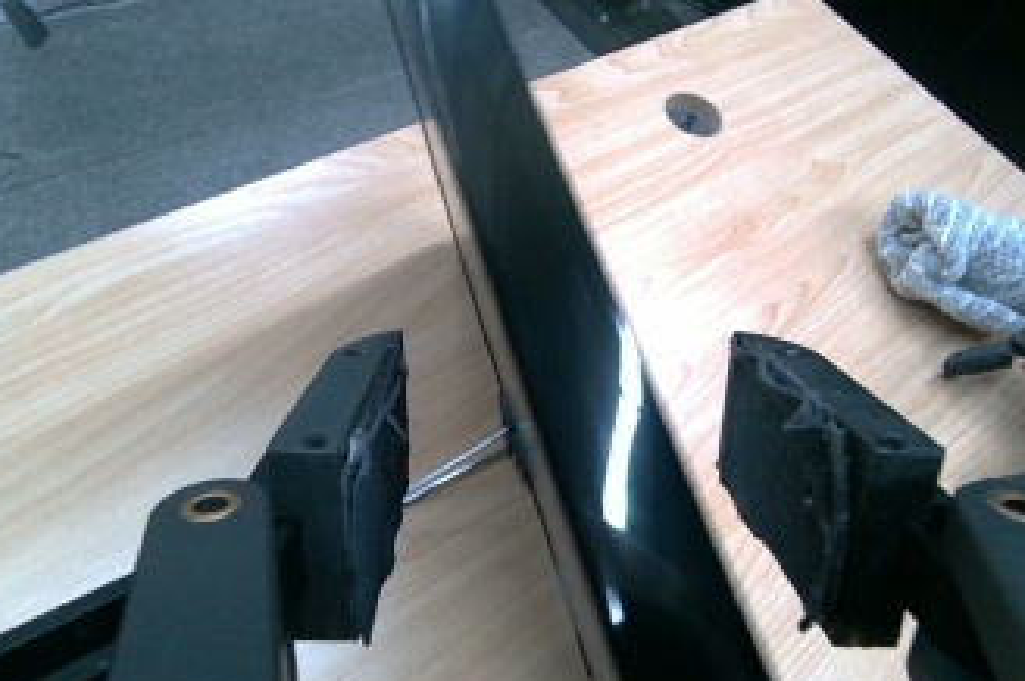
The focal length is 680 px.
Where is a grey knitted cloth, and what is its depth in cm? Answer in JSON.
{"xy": [976, 260], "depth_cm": 45.5}
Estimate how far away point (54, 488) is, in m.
0.320
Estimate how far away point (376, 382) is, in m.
0.091
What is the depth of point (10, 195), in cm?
111.8
